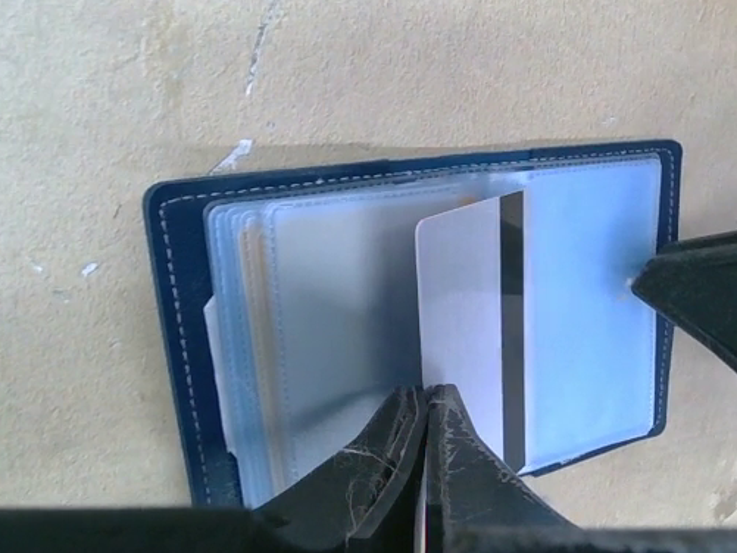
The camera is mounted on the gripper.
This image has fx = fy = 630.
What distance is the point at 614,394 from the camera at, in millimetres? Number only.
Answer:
205
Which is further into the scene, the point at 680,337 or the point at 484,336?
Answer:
point at 680,337
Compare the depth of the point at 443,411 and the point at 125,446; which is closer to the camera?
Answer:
point at 443,411
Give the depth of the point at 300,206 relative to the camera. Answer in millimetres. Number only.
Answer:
160
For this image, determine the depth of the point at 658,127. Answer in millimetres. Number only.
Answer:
190
